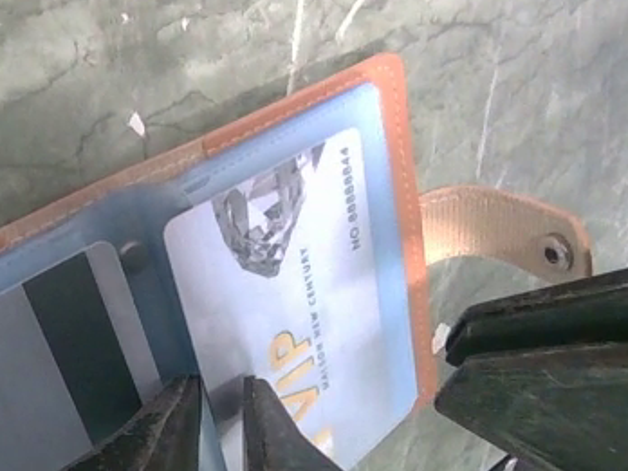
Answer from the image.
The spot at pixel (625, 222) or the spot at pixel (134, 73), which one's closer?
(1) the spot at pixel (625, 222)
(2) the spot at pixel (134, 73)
2
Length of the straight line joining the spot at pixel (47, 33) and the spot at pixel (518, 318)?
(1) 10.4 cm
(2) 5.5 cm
1
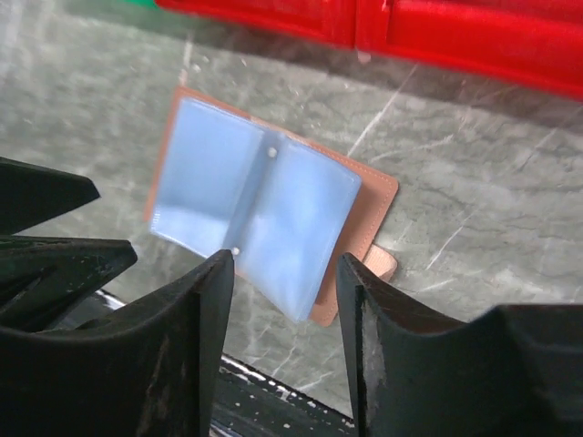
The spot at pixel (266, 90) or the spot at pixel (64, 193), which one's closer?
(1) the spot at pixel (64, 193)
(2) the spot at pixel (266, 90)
1
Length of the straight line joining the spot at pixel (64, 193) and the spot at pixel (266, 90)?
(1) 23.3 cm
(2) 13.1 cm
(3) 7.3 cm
2
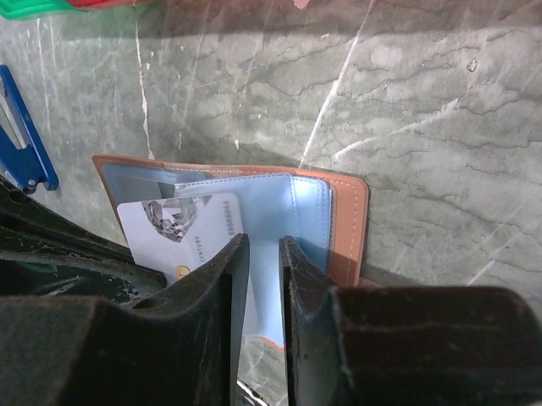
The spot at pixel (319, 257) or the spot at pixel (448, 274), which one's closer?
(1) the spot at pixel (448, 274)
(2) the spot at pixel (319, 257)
1
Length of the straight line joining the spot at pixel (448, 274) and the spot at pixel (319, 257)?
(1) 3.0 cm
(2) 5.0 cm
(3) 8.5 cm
2
